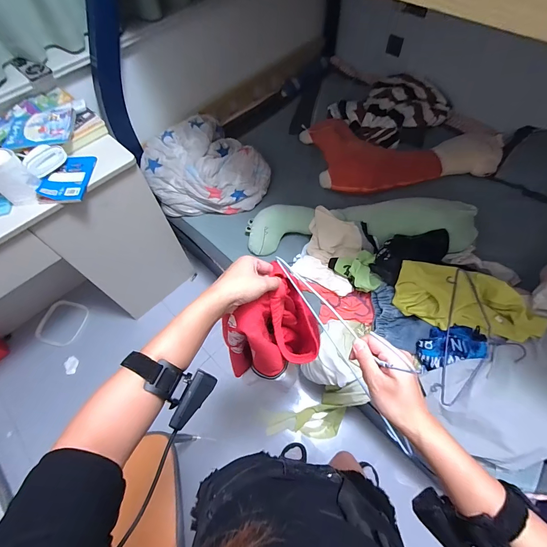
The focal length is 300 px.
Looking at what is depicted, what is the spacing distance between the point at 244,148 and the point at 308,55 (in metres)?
0.86

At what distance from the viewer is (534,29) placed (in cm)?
37.8

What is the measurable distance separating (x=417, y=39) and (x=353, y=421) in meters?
1.90

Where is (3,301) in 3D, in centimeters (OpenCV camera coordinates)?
(-88.4, 9.3, 98.5)

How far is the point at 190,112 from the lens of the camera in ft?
4.88

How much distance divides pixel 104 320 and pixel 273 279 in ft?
4.48

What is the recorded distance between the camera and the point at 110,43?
1078 mm

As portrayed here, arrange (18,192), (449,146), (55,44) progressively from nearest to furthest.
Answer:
(18,192), (55,44), (449,146)

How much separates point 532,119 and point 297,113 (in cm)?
120.6

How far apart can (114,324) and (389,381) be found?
1457 mm

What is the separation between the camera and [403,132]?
4.948ft

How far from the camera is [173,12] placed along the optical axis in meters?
1.21

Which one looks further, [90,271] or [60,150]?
[90,271]

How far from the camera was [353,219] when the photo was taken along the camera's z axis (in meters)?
1.15

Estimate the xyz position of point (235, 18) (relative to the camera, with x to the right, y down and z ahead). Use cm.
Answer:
(-17.6, -118.1, 139.0)

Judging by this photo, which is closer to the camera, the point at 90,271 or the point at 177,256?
the point at 90,271

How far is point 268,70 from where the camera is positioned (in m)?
1.63

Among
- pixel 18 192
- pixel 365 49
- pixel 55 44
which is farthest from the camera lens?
pixel 365 49

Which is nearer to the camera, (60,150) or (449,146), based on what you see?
(60,150)

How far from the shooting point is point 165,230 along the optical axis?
1.26 meters

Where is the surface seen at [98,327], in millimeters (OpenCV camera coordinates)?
(-861, 266, 1480)

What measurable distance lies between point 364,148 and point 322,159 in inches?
7.86

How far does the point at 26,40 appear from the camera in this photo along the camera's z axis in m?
1.04
